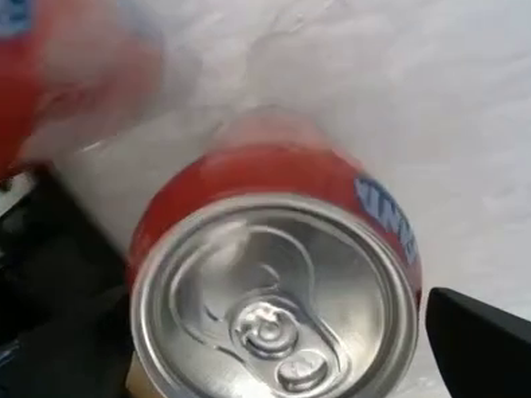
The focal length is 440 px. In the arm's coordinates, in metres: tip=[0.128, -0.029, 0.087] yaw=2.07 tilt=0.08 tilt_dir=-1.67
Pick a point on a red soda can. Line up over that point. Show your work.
Red soda can: pixel (276, 266)
Where the gripper would land: (268, 307)
Offset right in the image: about 0.001 m
Offset up in the image: about 0.018 m
Image right, in the arm's axes = (cos(yaw), sin(yaw)) = (cos(2.07), sin(2.07)) = (-0.479, 0.878)
Image up, in the arm's axes = (-sin(yaw), cos(yaw)) = (-0.878, -0.479)
Move = offset right * image right + offset up * image up = 0.001 * (-0.479, 0.878) + 0.018 * (-0.878, -0.479) = (-0.016, -0.008) m
Goal = tip + move = (0.128, -0.029) + (-0.016, -0.008) = (0.112, -0.037) m
Length of the move = sqrt((-0.016)^2 + (-0.008)^2) = 0.018 m
Lined up before moving (within 0.02 m)? 0.018 < 0.02, so yes
